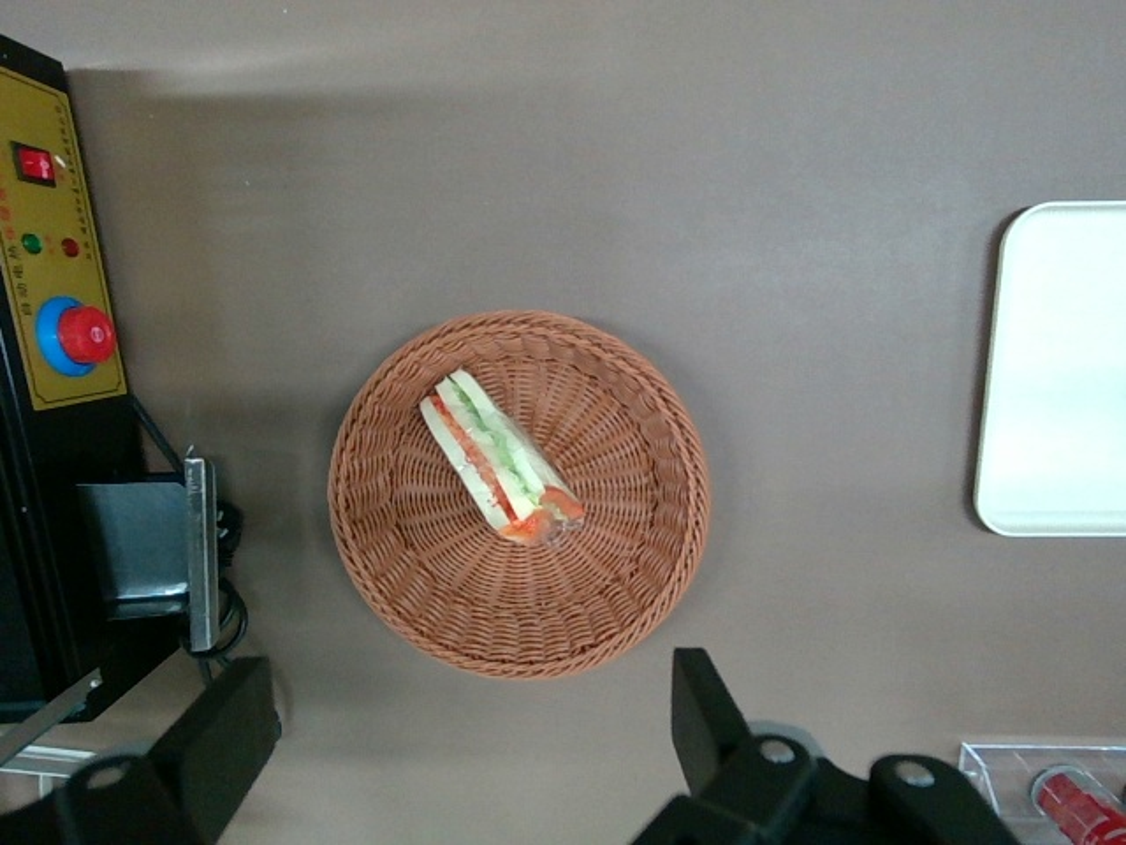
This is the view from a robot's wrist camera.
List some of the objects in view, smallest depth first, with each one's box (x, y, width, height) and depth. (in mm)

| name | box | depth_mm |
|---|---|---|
| wrapped sandwich | [420, 370, 164, 176] | 450 |
| black yellow control box | [0, 37, 176, 685] | 503 |
| white tray | [976, 202, 150, 335] | 555 |
| round wicker basket | [329, 312, 380, 366] | 578 |
| clear plastic container | [959, 741, 167, 104] | 612 |

